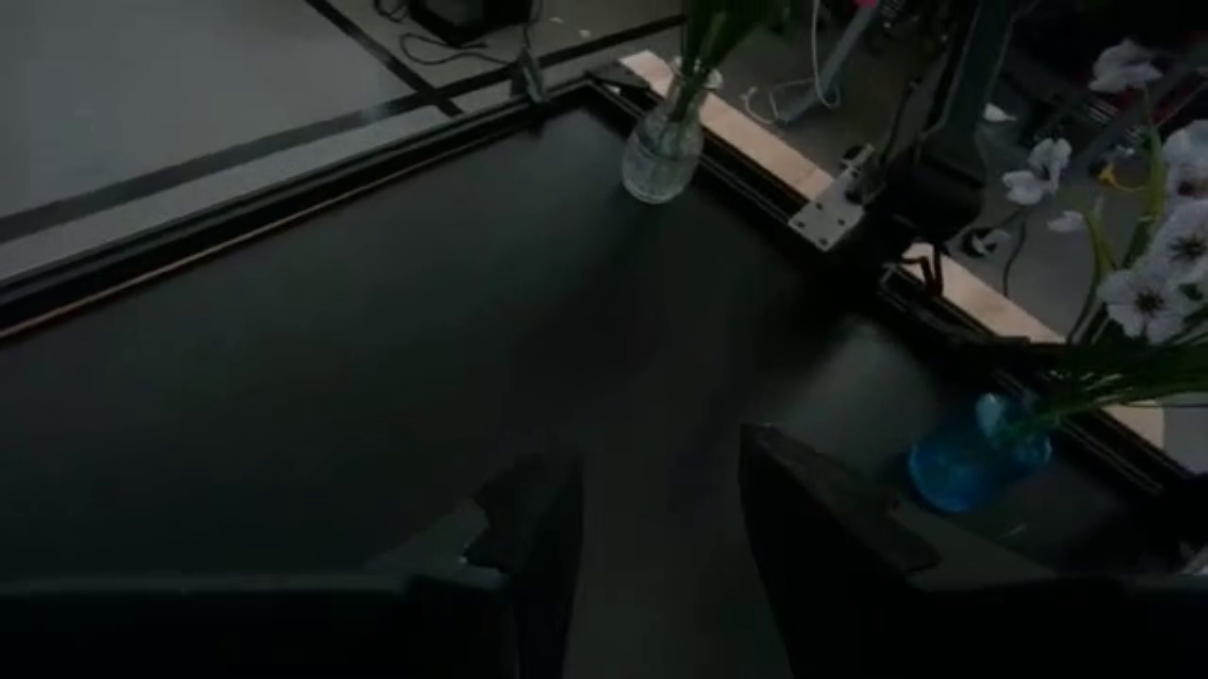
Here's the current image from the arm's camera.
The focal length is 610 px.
Looking at the white bloom seen at [1146, 302] and the blue vase seen at [974, 455], the one further back is the blue vase.
The longest visible dimension of the white bloom seen at [1146, 302] is 36 millimeters.
Measured along its longest side, the blue vase seen at [974, 455] is about 91 millimeters.
